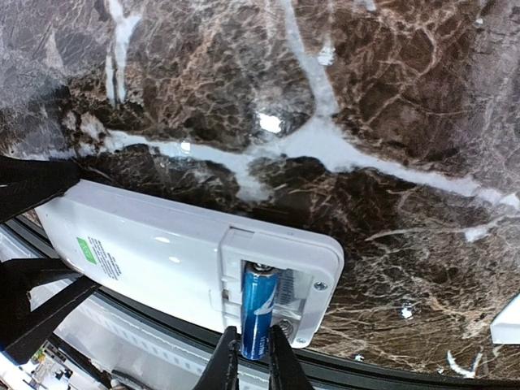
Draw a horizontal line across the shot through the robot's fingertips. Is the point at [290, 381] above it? No.
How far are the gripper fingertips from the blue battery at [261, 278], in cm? I estimate 3.1 cm.
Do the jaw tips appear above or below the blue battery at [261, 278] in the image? In the image, the jaw tips are below the blue battery at [261, 278].
